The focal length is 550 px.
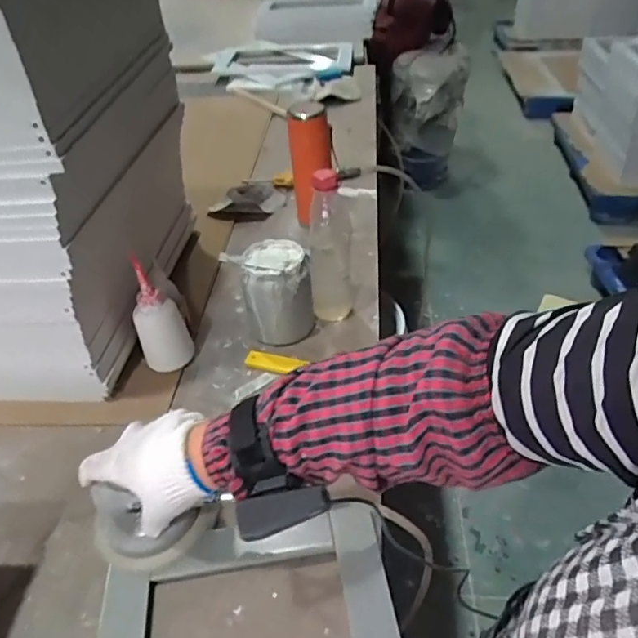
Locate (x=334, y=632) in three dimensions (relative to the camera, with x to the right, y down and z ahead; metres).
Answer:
(0.013, 0.265, 0.463)

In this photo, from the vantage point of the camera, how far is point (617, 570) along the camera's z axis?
237 mm

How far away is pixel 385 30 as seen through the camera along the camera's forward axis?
6.077ft

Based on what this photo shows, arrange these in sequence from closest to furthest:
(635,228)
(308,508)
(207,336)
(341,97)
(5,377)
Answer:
(308,508) < (5,377) < (207,336) < (341,97) < (635,228)

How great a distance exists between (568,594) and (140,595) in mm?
371

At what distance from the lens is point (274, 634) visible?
46.4 centimetres

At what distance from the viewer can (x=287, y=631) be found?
46.5 centimetres

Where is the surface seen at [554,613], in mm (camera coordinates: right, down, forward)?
(110, 138, 257)

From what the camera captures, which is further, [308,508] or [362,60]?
[362,60]

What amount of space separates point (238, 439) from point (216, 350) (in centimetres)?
34.1

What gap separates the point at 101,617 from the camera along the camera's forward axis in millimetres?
475

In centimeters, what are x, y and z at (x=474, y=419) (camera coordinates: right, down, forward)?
(9.2, 6.0, 32.5)

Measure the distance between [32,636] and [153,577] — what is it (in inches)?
4.29

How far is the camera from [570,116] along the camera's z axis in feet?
7.398

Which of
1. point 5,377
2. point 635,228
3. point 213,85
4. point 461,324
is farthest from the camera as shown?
point 635,228

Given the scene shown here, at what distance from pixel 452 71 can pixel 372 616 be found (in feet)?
6.906

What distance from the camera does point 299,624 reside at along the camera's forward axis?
46.8 centimetres

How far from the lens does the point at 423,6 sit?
1.912 m

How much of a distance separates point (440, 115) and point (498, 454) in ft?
6.478

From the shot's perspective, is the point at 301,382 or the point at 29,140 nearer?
the point at 301,382

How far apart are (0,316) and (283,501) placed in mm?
379

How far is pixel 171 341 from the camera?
0.679 metres
